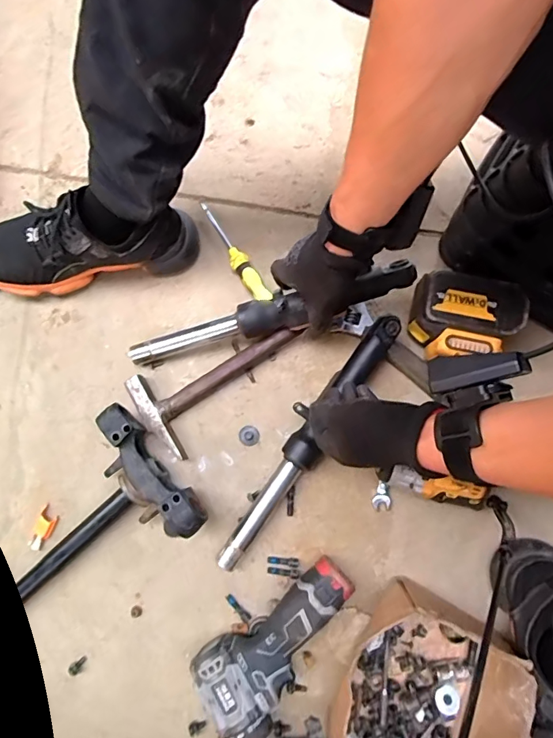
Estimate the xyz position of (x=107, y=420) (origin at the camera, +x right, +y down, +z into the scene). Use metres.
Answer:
(-0.195, 0.059, 0.520)

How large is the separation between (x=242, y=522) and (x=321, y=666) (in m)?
0.185

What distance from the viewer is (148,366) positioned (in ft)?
1.931

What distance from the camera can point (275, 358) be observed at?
59.0 cm

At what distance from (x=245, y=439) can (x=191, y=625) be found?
22.7 cm

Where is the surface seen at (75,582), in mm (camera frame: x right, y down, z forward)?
(-245, 260, 549)

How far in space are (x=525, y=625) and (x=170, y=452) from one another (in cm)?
43.1

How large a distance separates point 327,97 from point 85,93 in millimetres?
379

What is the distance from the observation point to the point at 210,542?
550mm

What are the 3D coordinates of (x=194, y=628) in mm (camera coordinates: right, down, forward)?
(-97, 308, 535)

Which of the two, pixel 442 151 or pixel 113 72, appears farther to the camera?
pixel 113 72

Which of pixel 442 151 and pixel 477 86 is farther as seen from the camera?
pixel 442 151

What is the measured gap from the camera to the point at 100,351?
1.954 feet

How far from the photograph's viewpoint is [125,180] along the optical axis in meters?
0.452

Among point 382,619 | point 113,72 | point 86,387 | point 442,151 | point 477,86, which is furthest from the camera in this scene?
point 86,387

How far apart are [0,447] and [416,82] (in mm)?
607

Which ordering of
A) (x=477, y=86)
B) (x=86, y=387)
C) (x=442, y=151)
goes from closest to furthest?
(x=477, y=86) < (x=442, y=151) < (x=86, y=387)

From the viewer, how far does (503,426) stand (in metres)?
0.298

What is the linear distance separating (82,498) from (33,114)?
0.566m

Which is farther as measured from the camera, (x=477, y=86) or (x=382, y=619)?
(x=382, y=619)

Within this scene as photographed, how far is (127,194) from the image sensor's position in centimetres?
46.4

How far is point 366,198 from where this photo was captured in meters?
0.354

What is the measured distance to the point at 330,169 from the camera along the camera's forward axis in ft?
2.094
